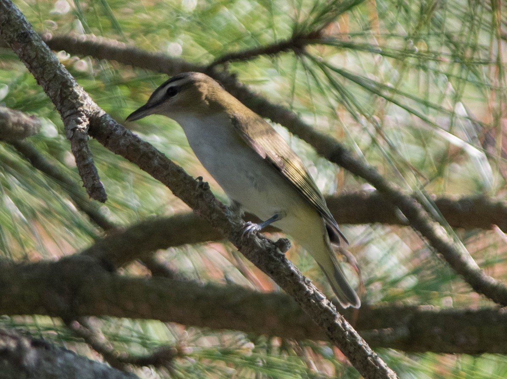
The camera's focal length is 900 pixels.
From this vantage point, how far off is the spot at (23,268)? Report lengths in inches. Digits only. 13
depth from camera for the bird at (253,167)
Report lengths in inches. Digits only. 15
So how far away from us is the spot at (266,77) in this picture? Report lengths in inches. Digits only. 16
